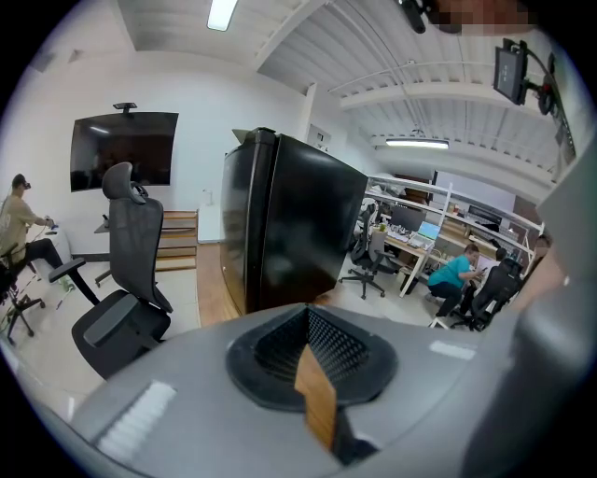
> Find the real distance, not the image one, between the surface at (240, 239) and the surface at (371, 239).
Approx. 1.65 m.
> The surface at (225, 266) vs the surface at (376, 233), which is nearer the lens?
The surface at (225, 266).
> If I'm looking through this camera, how far away is the surface at (348, 131)?
Approx. 2.22 m.
> depth from camera for the surface at (240, 239)
Approx. 0.28 m.
> How far is the surface at (333, 276) to the surface at (376, 233)?
Approx. 1.30 m.
